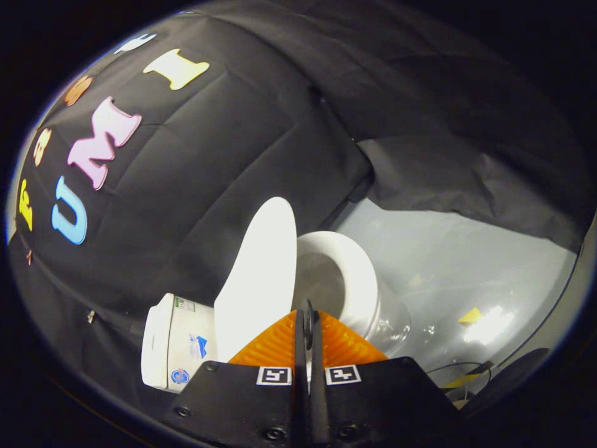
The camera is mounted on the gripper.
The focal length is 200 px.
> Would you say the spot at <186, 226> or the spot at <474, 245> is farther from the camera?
The spot at <186, 226>
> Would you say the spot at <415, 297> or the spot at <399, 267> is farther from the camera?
The spot at <399, 267>
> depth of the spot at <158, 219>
65.1 cm
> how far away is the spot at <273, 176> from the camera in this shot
73.1 cm
